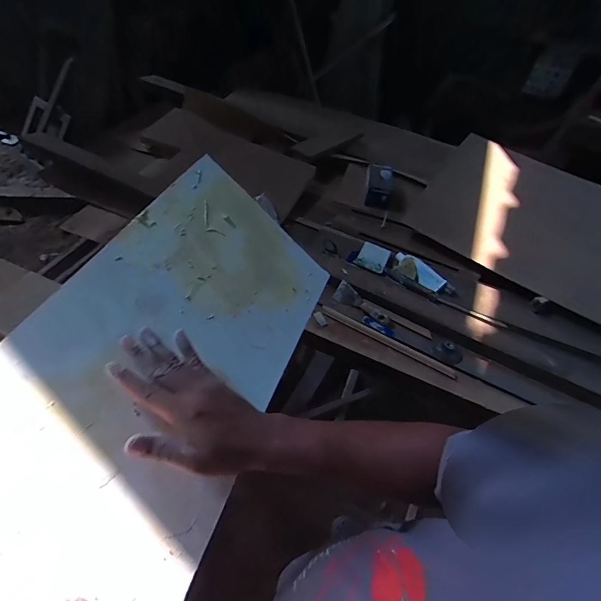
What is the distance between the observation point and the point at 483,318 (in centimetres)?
100.1

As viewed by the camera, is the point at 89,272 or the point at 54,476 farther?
the point at 89,272

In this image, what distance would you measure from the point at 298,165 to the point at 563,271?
0.892m

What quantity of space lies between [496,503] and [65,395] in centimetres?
42.7

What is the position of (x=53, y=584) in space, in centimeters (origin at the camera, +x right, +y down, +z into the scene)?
(-20.8, 23.9, 31.3)

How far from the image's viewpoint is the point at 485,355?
36.96 inches

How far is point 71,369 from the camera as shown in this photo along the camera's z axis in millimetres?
376

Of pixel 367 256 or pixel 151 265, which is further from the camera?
pixel 367 256

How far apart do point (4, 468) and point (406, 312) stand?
2.819ft

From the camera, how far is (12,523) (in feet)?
1.018

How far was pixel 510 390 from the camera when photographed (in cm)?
90.9

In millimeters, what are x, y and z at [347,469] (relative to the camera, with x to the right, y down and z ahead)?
(56, 199, 439)

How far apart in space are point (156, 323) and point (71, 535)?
22.0cm

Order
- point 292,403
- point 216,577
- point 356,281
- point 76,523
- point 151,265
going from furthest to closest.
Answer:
1. point 292,403
2. point 216,577
3. point 356,281
4. point 151,265
5. point 76,523

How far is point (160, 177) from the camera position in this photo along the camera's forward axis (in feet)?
4.083

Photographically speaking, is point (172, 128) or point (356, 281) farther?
point (172, 128)

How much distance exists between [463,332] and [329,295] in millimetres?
362

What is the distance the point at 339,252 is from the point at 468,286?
394mm

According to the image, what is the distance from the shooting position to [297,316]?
58.8cm

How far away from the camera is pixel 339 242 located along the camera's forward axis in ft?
3.652

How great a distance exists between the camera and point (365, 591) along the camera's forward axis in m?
0.330

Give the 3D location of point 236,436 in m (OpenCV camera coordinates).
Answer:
(-0.065, 0.138, 0.377)

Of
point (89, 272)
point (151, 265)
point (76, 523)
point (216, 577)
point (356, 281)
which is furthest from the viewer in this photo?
point (216, 577)
